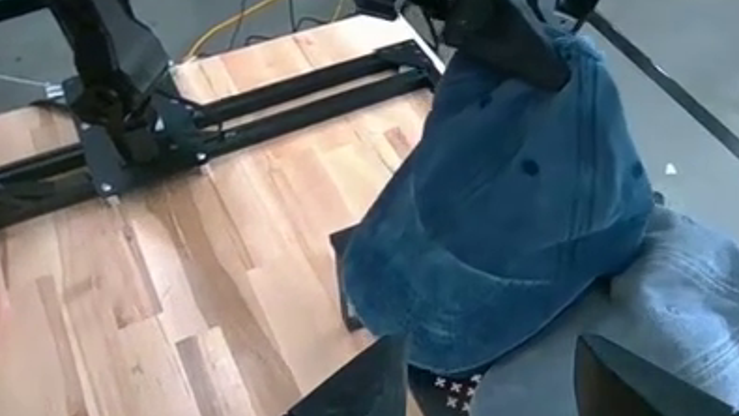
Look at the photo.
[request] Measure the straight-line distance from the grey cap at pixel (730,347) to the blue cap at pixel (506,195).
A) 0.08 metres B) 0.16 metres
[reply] B
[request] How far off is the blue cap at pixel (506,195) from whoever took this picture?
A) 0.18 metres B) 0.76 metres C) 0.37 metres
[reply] C
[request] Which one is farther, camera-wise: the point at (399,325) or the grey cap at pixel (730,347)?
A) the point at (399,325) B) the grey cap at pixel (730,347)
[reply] A
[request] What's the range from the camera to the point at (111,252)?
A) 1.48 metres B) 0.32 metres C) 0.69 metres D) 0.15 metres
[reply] C
